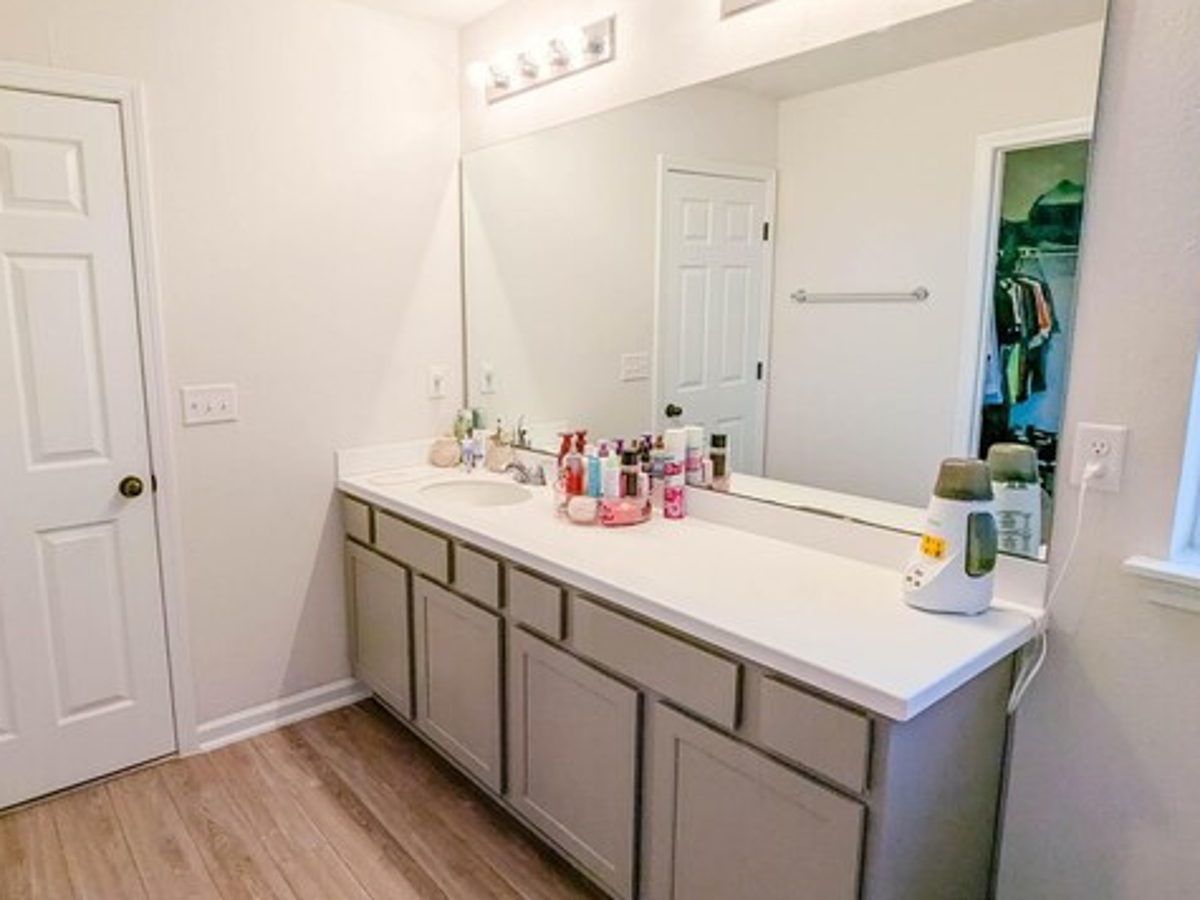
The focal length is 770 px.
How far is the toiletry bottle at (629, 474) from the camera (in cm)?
207.6
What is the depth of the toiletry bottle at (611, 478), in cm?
215.2
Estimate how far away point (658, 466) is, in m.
2.119
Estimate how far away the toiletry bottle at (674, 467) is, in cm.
208.4
